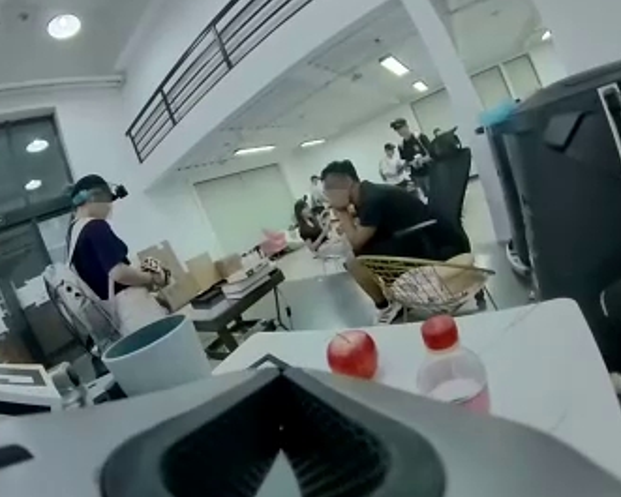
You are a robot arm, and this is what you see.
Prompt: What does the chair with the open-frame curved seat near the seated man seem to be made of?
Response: It seems to be made of woven wicker or rattan.

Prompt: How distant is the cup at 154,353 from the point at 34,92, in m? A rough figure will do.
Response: 6.3 m.

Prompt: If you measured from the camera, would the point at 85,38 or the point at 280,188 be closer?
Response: The point at 85,38.

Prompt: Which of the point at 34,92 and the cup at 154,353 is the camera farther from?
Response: The point at 34,92.

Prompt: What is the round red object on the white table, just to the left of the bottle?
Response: It is a red apple.

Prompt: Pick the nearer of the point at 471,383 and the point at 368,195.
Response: The point at 471,383.

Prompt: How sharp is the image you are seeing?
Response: Somewhat soft and slightly blurry.

